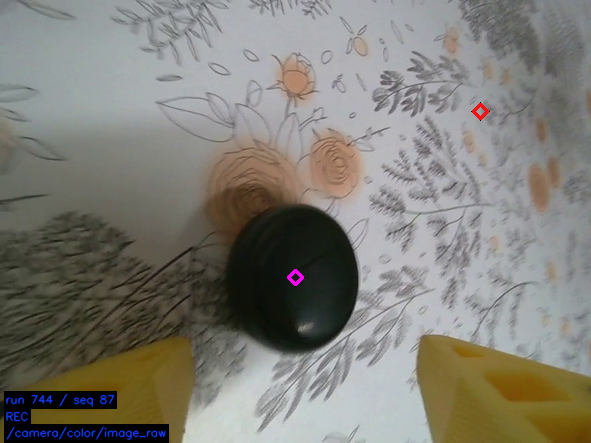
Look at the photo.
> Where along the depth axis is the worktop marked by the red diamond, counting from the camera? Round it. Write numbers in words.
twenty-four centimetres
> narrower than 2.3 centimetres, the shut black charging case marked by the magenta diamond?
nope
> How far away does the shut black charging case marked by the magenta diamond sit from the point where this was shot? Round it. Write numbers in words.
eleven centimetres
